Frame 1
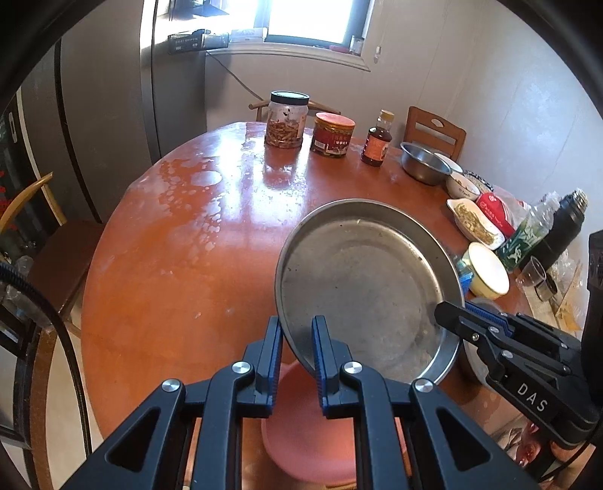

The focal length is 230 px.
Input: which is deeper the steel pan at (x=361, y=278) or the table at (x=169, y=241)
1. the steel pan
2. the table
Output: 2.
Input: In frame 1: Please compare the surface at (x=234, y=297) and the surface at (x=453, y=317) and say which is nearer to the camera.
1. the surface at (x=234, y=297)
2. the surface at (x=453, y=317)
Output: 2.
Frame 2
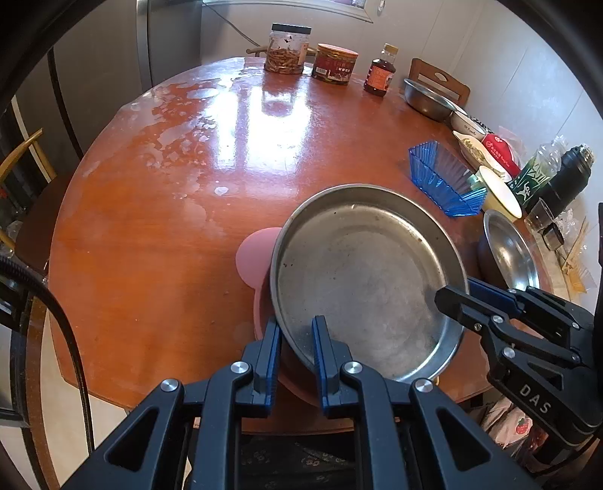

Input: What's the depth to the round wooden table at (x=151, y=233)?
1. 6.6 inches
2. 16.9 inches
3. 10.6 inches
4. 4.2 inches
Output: 1.
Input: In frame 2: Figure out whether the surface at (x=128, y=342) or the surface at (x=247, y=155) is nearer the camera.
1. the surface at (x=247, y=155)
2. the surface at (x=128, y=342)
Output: 2.
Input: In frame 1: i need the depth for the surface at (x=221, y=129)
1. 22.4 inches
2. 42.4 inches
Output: 1.
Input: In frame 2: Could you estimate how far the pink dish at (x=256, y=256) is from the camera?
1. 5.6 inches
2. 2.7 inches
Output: 1.
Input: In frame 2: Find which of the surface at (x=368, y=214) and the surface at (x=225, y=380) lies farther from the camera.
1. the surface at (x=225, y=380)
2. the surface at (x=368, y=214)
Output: 2.
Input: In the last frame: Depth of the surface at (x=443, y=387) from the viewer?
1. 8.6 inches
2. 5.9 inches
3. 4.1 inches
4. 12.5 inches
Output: 2.
